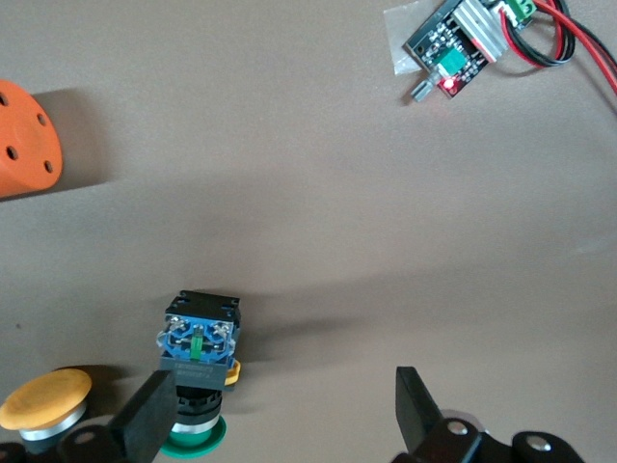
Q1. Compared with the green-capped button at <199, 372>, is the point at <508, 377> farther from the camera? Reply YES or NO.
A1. YES

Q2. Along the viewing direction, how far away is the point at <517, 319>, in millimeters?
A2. ~220 mm

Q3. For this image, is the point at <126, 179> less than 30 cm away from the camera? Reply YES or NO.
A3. YES

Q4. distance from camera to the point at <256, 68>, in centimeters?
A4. ~17.6 cm

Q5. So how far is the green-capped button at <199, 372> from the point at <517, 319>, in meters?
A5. ~0.182 m

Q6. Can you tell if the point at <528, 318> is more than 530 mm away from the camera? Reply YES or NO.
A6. NO

